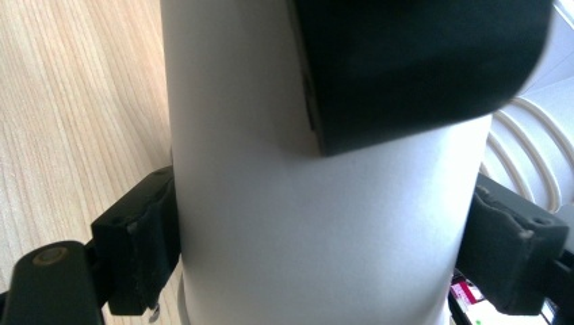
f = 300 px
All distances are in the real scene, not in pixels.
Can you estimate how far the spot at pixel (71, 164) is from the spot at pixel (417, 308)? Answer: around 0.192 m
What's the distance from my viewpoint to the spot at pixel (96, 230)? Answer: around 0.060 m
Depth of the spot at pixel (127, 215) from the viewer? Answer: around 0.063 m
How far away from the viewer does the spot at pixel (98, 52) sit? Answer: around 0.245 m
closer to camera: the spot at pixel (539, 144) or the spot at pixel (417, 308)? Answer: the spot at pixel (417, 308)
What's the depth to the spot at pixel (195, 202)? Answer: around 0.063 m
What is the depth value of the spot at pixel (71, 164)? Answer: around 0.172 m
